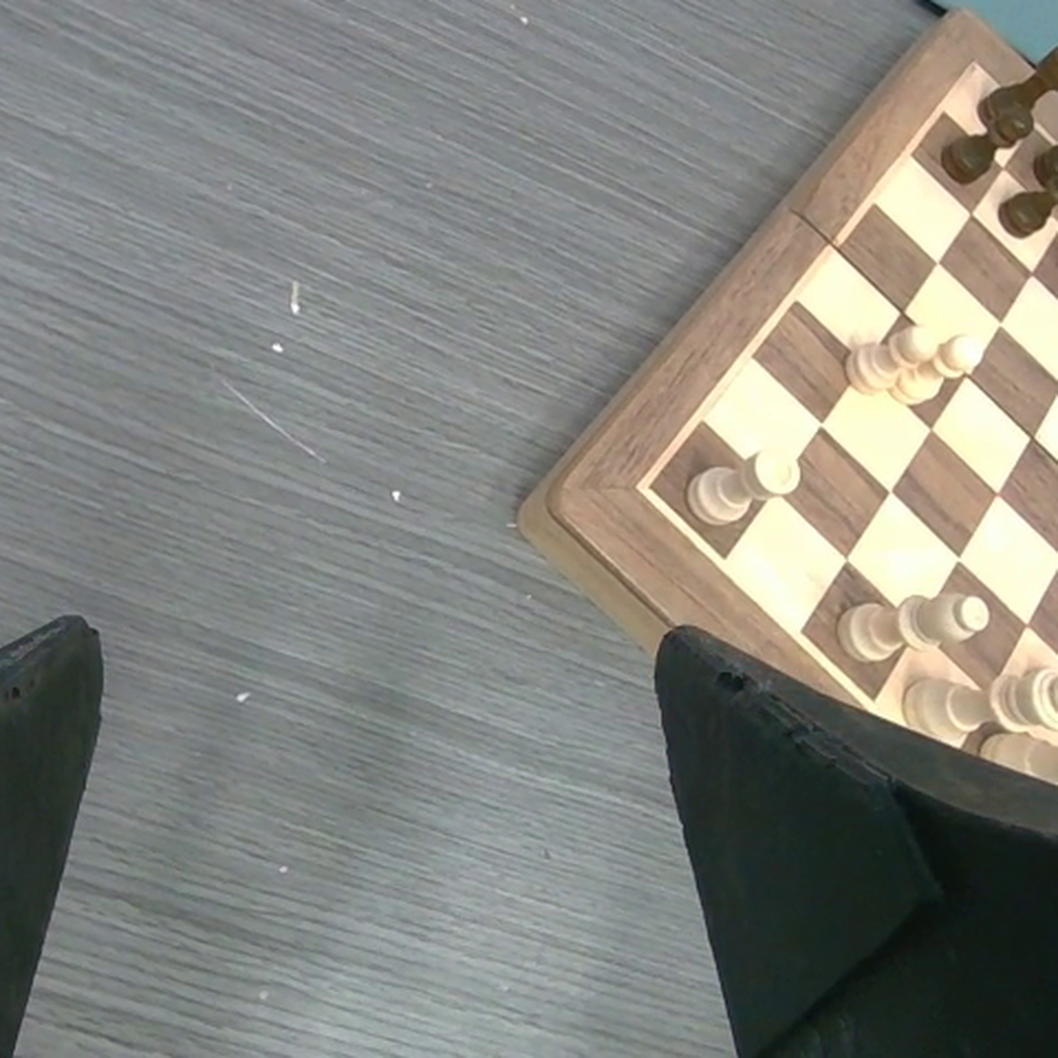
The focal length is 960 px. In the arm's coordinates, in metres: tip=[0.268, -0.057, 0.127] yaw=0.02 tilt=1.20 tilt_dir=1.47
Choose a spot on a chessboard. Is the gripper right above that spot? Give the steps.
Chessboard: pixel (1043, 494)
Spot straight below the gripper: (258, 727)
Error right in the image ≈ 0.253 m
Error up in the image ≈ 0.079 m
Image right, in the arm's axes = (cos(yaw), sin(yaw)) = (cos(0.02), sin(0.02)) = (1.000, 0.020)
Image up, in the arm's axes = (-sin(yaw), cos(yaw)) = (-0.020, 1.000)
Move = error right · image right + error up · image up = 0.253 · (1.000, 0.020) + 0.079 · (-0.020, 1.000) = (0.251, 0.084) m
Goal = tip + move = (0.268, -0.057) + (0.251, 0.084) = (0.519, 0.027) m
Distance to move = √(0.251² + 0.084²) = 0.265 m
Lined up (within 0.02 m)? 0.265 ≥ 0.02, so no
